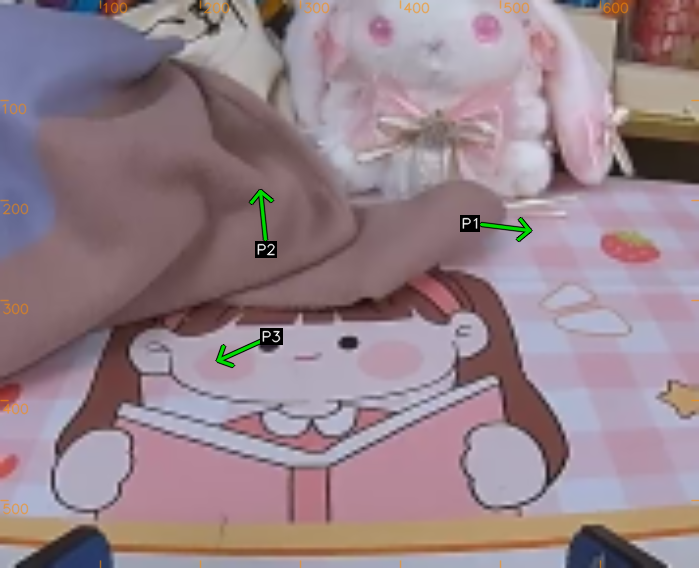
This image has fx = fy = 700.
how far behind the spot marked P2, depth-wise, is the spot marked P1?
7.6 centimetres
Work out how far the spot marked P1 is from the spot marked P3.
21.1 centimetres
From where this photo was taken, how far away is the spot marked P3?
32.1 centimetres
